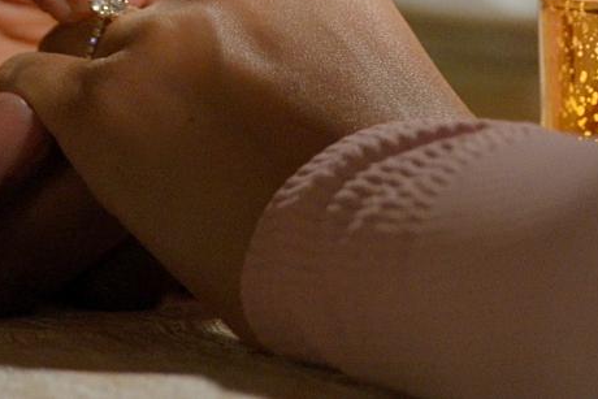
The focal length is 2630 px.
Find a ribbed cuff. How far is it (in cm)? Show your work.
Location: (350, 226)
Opposite edges: (251, 326), (463, 120)
Size in pixels = sqrt((463 - 251)**2 + (326 - 120)**2) = 296 px
Physical size ~ 7.5 cm
Distance from the camera = focal length * physical size / size in pixels = 2630 * 7.5 / 296 = 66.6 cm
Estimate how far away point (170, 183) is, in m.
0.712
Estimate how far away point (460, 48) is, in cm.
93.2
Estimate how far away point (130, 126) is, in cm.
71.8
